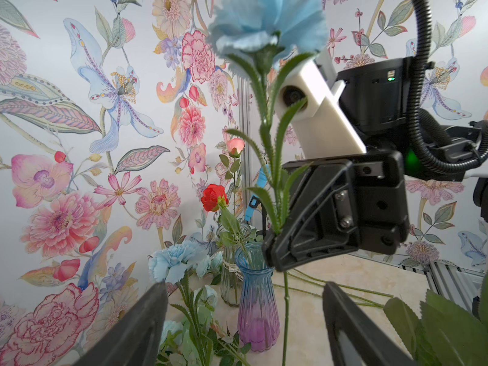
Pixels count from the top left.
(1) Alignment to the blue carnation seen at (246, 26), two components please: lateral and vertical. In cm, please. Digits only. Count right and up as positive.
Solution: [0.1, 10.7]
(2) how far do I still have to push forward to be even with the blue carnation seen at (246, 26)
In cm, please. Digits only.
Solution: 7.2
